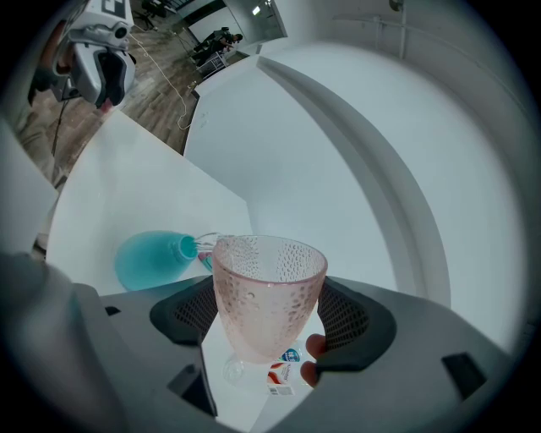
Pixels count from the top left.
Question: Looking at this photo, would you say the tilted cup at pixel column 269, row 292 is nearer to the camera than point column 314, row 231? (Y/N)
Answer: Y

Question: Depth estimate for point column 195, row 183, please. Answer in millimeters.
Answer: About 342 millimeters from the camera.

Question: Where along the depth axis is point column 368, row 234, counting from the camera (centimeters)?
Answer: The camera is 47.1 centimeters from point column 368, row 234.

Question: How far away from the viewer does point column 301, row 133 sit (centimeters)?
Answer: I'd say 73.3 centimeters.

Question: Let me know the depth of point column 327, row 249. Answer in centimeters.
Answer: 51.7 centimeters from the camera.

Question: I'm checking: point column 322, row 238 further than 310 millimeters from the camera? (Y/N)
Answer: Y

